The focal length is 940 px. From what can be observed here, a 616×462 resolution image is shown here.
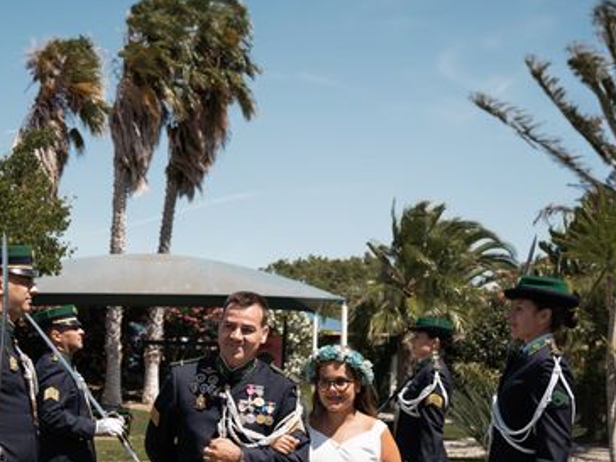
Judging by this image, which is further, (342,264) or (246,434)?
(342,264)

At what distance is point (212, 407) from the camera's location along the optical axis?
4336 mm

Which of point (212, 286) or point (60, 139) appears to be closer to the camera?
point (212, 286)

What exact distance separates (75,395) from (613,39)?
12880mm

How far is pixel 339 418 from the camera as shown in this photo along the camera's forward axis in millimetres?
4771

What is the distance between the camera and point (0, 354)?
4500 mm

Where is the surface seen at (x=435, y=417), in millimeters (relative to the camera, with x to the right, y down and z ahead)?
(1040, 1515, 7608)

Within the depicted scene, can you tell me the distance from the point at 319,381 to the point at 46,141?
16776mm

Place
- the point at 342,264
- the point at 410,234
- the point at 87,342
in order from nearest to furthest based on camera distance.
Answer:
the point at 410,234 < the point at 87,342 < the point at 342,264

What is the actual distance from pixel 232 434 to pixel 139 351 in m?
27.7

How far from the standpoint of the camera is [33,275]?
5.09 m

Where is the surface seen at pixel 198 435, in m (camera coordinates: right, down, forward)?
(-0.50, 0.94, 4.26)

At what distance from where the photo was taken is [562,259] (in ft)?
77.5

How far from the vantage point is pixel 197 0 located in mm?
28222

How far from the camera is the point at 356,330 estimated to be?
98.3 ft

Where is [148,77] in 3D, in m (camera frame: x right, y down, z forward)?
(-4.51, -4.33, 26.73)

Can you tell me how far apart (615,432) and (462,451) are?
10311 millimetres

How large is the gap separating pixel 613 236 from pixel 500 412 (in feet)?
15.8

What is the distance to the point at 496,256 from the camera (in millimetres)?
26720

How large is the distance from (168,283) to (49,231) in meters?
2.69

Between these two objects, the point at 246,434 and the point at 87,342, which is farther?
the point at 87,342

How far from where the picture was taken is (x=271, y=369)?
4.60 m

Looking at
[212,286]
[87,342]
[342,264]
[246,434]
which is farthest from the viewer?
[342,264]
